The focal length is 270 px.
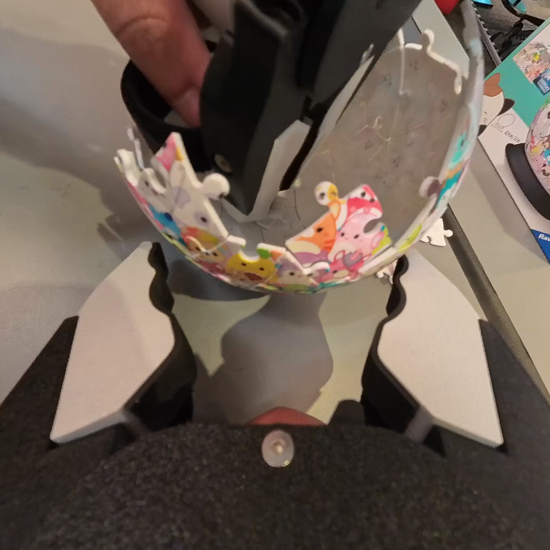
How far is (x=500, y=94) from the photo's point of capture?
0.245 meters

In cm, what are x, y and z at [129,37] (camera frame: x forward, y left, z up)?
(6.6, 3.7, 6.0)

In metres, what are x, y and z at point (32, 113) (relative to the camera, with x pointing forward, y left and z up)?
(0.154, 0.140, 0.094)

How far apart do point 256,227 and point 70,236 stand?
103 millimetres

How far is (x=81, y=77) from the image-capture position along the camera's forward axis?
16.8 centimetres

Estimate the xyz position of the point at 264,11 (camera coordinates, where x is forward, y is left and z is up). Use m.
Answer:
(0.039, 0.002, 0.041)

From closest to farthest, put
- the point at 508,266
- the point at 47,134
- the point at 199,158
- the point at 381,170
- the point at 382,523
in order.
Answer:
1. the point at 382,523
2. the point at 199,158
3. the point at 381,170
4. the point at 47,134
5. the point at 508,266

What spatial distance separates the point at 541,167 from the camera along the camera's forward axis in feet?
0.764

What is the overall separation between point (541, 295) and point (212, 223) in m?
0.301

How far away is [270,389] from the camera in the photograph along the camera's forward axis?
0.151 m

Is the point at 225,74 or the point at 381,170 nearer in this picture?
the point at 225,74

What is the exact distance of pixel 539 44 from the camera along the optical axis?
211 millimetres

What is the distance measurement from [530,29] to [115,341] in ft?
11.255

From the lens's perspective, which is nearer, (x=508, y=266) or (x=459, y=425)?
(x=459, y=425)

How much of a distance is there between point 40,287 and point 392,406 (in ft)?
0.524

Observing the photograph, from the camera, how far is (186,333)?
0.147 metres

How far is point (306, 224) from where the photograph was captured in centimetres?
12.2

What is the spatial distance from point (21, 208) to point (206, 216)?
0.136 metres

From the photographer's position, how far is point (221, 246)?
75 millimetres

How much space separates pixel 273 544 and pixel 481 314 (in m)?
0.232

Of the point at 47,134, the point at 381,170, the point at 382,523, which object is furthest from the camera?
the point at 47,134

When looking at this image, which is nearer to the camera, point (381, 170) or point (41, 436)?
point (41, 436)

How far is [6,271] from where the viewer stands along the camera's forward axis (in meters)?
0.132
